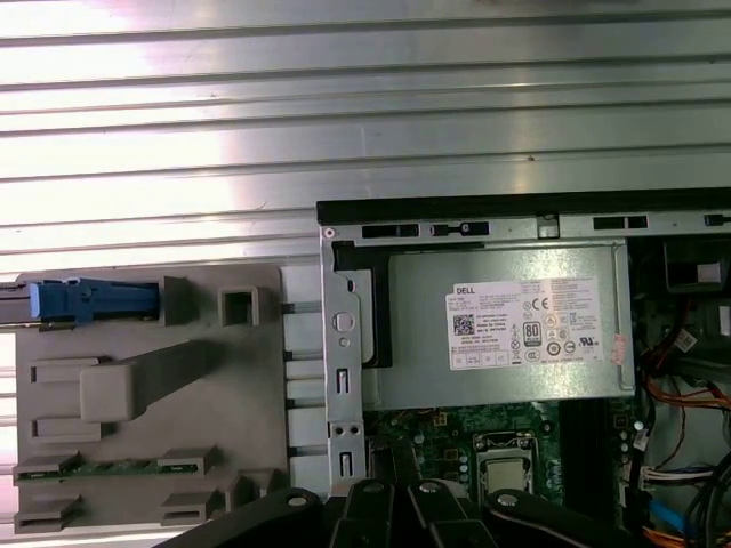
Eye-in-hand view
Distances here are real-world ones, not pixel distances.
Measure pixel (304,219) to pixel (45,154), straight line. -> About 227 mm.
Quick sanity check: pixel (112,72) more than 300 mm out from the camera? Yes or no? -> Yes.
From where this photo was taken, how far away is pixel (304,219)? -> About 382 mm.
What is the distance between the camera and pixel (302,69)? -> About 386 mm.
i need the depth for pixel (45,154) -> About 379 mm.
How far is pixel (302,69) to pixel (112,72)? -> About 162 mm.
